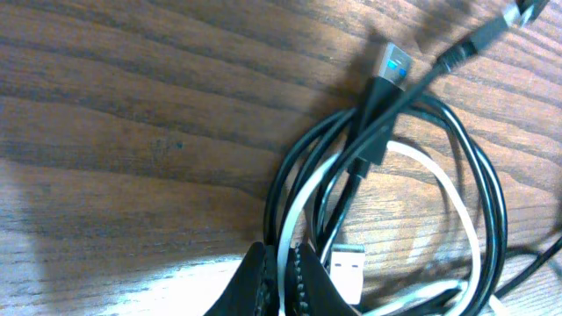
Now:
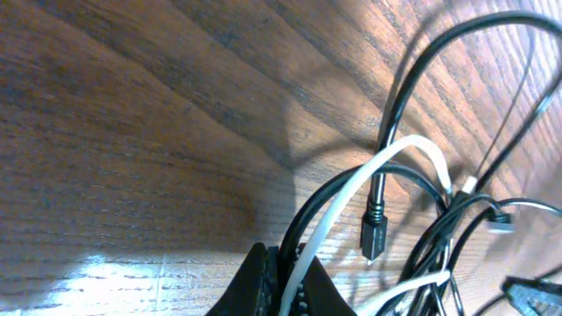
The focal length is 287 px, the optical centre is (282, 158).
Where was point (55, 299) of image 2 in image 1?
out of view
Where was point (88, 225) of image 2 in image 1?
out of view
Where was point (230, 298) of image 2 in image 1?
on the gripper
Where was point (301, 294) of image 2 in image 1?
on the gripper
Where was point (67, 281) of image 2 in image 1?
out of view
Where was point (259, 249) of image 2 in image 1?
on the gripper
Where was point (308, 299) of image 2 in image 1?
on the gripper
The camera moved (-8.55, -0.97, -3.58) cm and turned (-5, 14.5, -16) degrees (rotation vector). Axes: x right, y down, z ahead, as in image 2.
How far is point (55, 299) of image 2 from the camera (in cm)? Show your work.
Match in image 1: out of view, so can't triangulate
Depth by eye ≈ 7.0 cm
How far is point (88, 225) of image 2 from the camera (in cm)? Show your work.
Match in image 1: out of view, so can't triangulate
Depth by eye ≈ 6.7 cm
